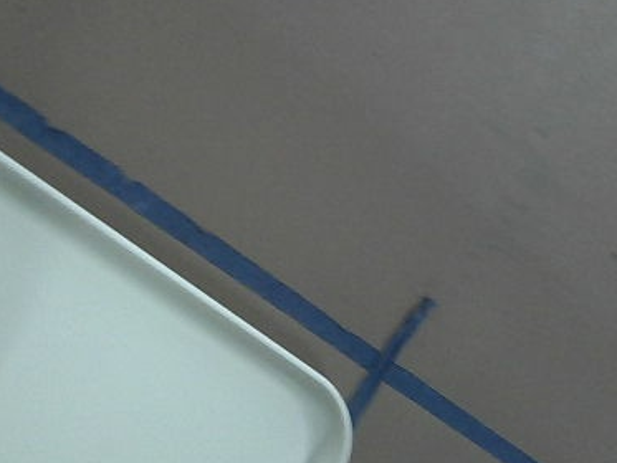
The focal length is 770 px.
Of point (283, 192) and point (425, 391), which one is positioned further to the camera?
point (425, 391)

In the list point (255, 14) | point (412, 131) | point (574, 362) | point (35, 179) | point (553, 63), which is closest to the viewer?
point (35, 179)

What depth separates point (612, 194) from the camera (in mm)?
372

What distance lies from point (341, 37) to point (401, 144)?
0.05 m

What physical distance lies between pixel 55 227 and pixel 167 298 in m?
0.05

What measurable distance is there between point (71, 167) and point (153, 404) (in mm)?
96

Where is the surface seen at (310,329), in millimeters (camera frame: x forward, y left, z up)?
(323, -1, -42)

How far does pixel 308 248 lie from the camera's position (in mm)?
318

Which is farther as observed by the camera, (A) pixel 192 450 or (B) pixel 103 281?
(A) pixel 192 450

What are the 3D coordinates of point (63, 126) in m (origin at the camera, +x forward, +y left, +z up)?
(0.277, 0.088, 0.037)

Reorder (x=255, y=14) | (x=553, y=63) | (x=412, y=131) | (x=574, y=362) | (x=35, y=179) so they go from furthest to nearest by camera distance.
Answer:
(x=574, y=362)
(x=553, y=63)
(x=412, y=131)
(x=255, y=14)
(x=35, y=179)

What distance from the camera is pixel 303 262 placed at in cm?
31.8

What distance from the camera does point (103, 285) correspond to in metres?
0.29

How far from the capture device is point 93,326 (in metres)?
0.29

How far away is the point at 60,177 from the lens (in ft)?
0.92

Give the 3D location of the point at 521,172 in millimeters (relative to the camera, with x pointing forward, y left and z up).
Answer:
(351, -97, 27)

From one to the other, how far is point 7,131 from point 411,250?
169 millimetres

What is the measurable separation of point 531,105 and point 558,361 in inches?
4.91

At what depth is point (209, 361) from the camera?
30.6cm

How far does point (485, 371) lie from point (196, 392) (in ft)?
0.45

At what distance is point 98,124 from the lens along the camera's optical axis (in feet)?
0.92

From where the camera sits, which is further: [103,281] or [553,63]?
[553,63]

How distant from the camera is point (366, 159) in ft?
1.06
